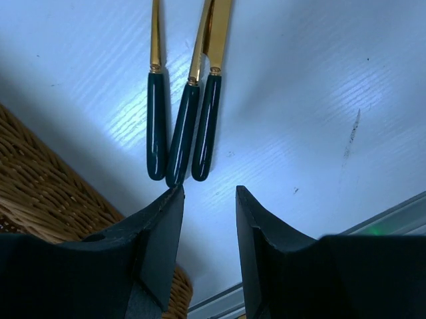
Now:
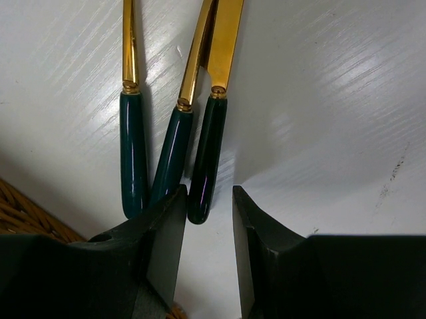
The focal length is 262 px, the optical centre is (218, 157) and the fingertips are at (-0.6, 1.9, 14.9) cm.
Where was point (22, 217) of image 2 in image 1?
[62, 176]
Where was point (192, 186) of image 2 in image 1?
[196, 145]
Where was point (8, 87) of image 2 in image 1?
[64, 71]
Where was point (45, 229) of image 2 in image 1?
[78, 189]
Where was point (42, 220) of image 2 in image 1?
[77, 181]
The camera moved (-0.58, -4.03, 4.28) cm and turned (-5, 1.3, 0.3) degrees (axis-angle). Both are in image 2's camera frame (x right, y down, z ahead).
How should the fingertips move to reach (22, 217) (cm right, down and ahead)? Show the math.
Match in image 1: (62, 176)
Lens distortion: small
With the camera's turn undone = (62, 176) rotated by (5, -1.3, -0.3) degrees = (54, 154)
Parallax in y = 154 − 217 = -63 px
Pixels from centre = 154 − 157 = -3 px
Depth = (focal length × move down − pixels from centre × move ahead) ÷ parallax = (262 × (-4.03) − (-3) × 4.28) ÷ (-63) = (-1055.86 − (-12.84)) ÷ (-63) = -1043.02 ÷ (-63) = 16.6 cm
Right of the camera ≈ -12.6 cm
Down from the camera ≈ 3.9 cm
Offset = (right, down, depth) − fingertips = (-12.6, 3.9, 16.6) − (-0.6, 1.9, 14.9) = (-12.0, 2.0, 1.7) cm
Is that point where the fingertips would close? no
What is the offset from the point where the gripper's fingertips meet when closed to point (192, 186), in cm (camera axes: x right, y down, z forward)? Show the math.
Match in image 1: (196, 145)
Lens distortion: small
With the camera's turn undone = (196, 145) rotated by (5, -1.3, -0.3) degrees = (190, 122)
Parallax in y = 122 − 186 = -64 px
Pixels from centre = 122 − 157 = -35 px
Depth = (focal length × move down − pixels from centre × move ahead) ÷ parallax = (262 × (-4.03) − (-35) × 4.28) ÷ (-64) = (-1055.86 − (-149.8)) ÷ (-64) = -906.06 ÷ (-64) = 14.2 cm
Right of the camera = (x − centre x) × depth ÷ focal length = (192 − 218) × 14.2 ÷ 262 = -1.4 cm
Down from the camera = (y − centre y) × depth ÷ focal length = (186 − 157) × 14.2 ÷ 262 = 1.6 cm
Offset = (right, down, depth) − fingertips = (-1.4, 1.6, 14.2) − (-0.6, 1.9, 14.9) = (-0.8, -0.3, -0.7) cm
Is that point where the fingertips would close? yes
